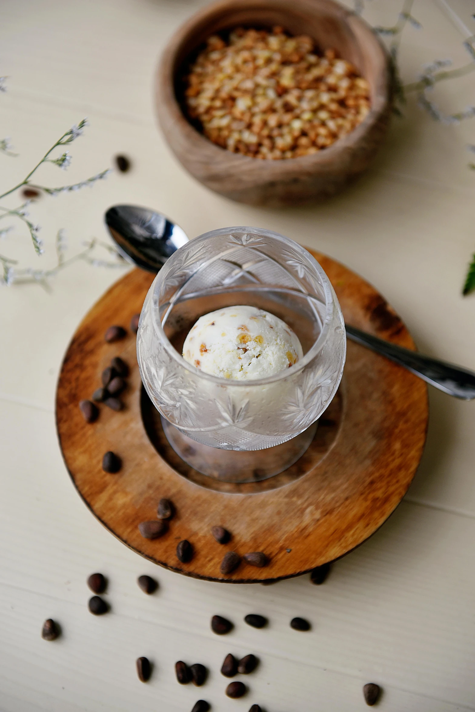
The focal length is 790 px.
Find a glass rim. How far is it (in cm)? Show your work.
Pixel: (284, 372)
Edge pixels: (154, 327), (335, 297)
Apparent span = sqrt((335 - 154)^2 + (327 - 297)^2) = 183 px
True span ≈ 6.5 cm
Depth = focal length * true span / apparent span = 790 * 6.5 / 183 = 28.1 cm
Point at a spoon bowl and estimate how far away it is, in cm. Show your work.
Pixel: (144, 235)
Edge pixels: (105, 214), (174, 251)
Apparent span = sqrt((174 - 105)^2 + (251 - 214)^2) = 78 px
True span ≈ 3.7 cm
Depth = focal length * true span / apparent span = 790 * 3.7 / 78 = 37.5 cm
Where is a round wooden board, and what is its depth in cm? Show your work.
Pixel: (272, 506)
Edge pixels: (62, 449), (420, 452)
Apparent span = sqrt((420 - 62)^2 + (452 - 449)^2) = 358 px
True span ≈ 15.0 cm
Depth = focal length * true span / apparent span = 790 * 15.0 / 358 = 33.1 cm
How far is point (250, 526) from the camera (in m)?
0.320
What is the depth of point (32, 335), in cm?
38.4
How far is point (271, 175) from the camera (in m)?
0.361
